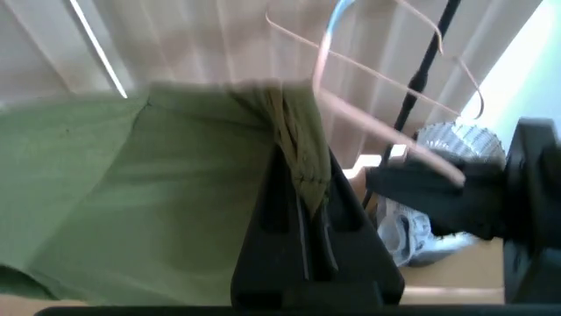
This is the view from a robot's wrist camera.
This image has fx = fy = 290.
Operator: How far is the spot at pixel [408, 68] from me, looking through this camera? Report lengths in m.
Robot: 1.002 m
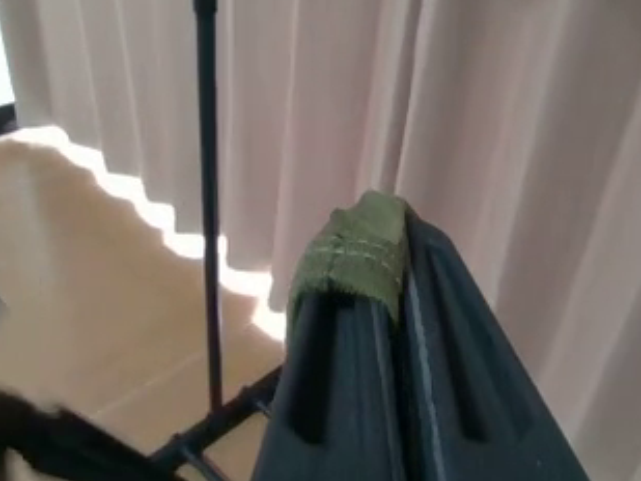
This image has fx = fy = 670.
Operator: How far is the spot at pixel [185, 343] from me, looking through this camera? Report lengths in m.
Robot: 1.257 m
